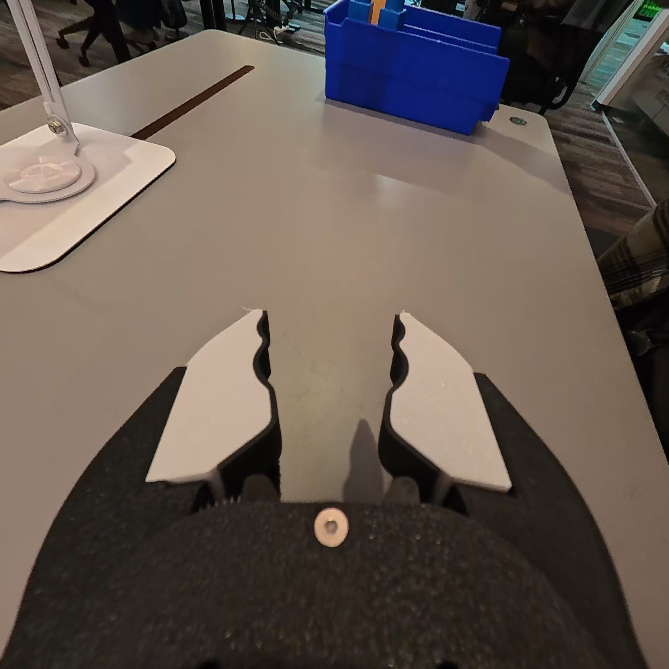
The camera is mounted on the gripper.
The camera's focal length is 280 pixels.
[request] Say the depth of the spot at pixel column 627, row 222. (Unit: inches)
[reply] About 72.9 inches
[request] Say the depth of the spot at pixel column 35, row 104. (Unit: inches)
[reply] About 14.5 inches
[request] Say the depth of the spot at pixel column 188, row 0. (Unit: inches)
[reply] About 125.9 inches
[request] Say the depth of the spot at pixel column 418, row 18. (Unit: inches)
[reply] About 20.7 inches
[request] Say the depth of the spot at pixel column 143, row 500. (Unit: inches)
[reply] About 2.2 inches
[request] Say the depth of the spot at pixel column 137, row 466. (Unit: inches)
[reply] About 2.4 inches
